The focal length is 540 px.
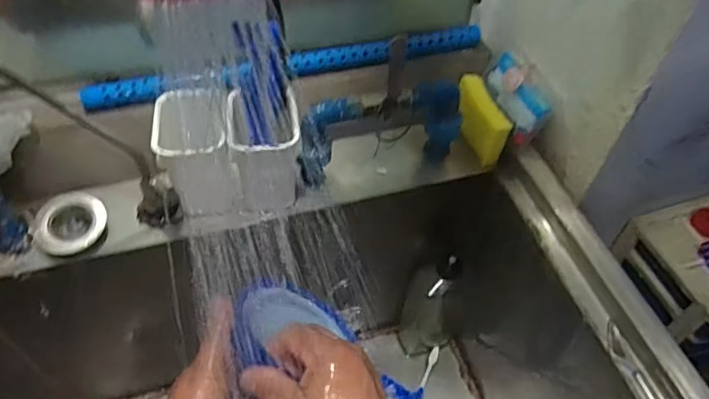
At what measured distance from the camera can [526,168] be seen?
0.660 metres

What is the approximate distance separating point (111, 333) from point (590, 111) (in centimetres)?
87.0

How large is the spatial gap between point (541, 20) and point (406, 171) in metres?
0.243

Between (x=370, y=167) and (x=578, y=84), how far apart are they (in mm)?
262

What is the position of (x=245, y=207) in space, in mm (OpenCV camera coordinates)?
(-122, 9, 600)

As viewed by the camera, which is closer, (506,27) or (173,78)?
(173,78)

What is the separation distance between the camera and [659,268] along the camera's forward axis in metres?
0.712

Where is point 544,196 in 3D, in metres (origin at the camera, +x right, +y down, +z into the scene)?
(0.227, -0.003, 0.642)

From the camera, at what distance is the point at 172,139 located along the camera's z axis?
552 millimetres

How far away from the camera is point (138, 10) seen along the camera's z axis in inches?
24.26

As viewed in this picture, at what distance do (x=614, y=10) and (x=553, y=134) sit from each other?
17.4cm

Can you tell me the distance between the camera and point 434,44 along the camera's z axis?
71.2 cm

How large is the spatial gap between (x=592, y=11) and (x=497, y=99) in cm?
16.0

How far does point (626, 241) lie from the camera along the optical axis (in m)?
0.766

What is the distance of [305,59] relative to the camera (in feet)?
2.185

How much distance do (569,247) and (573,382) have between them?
0.503 m

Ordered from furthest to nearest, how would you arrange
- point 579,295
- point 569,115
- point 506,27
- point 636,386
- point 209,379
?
point 506,27 → point 569,115 → point 579,295 → point 636,386 → point 209,379

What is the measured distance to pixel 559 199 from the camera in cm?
62.7

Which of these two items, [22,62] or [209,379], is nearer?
[209,379]

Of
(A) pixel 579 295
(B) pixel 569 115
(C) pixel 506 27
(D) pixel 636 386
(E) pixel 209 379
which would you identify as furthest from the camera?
(C) pixel 506 27

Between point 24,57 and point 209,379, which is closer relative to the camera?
point 209,379

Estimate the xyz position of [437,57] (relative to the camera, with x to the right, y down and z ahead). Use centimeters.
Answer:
(11.2, -19.2, 72.6)

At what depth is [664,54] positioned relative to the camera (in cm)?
48.9
